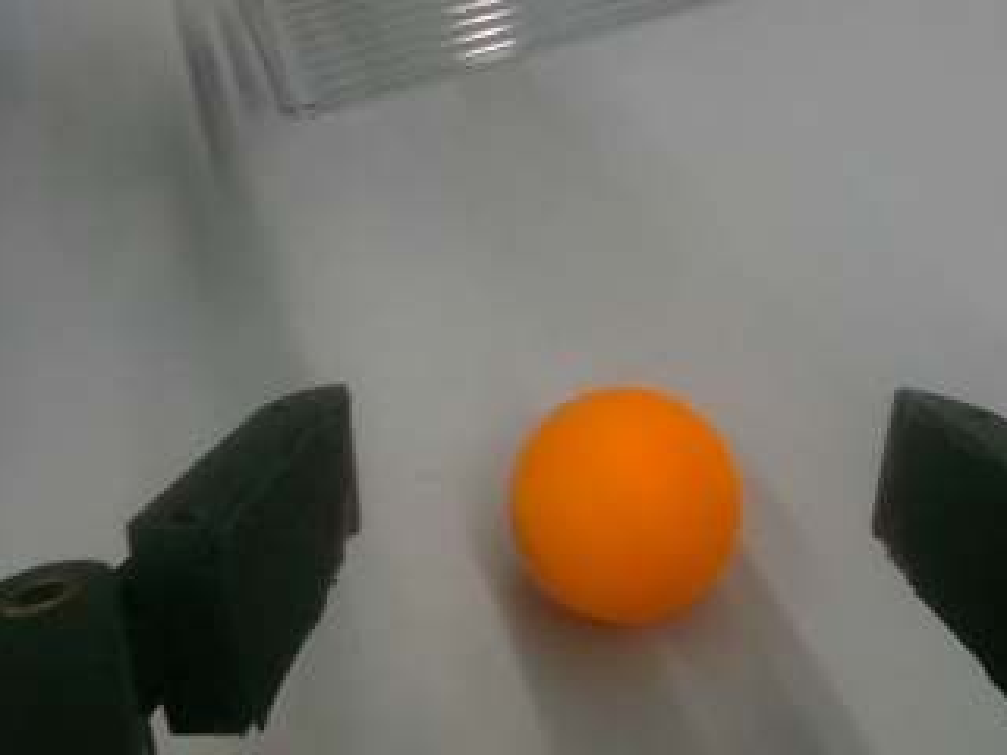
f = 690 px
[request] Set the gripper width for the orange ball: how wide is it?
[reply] approximately 1.5 inches
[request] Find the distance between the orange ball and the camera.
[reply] approximately 4.2 inches
